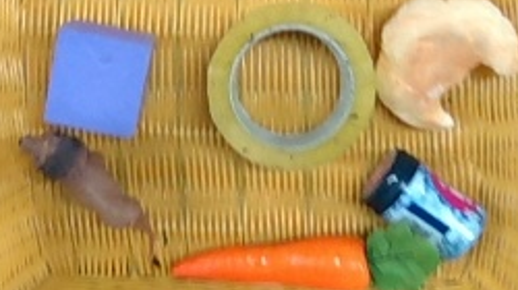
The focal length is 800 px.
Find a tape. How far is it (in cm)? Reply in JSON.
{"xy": [262, 146], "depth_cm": 53.9}
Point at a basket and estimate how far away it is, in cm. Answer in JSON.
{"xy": [69, 282], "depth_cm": 58.9}
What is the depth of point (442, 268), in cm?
59.3
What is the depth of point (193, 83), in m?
0.58
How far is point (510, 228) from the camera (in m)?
0.56
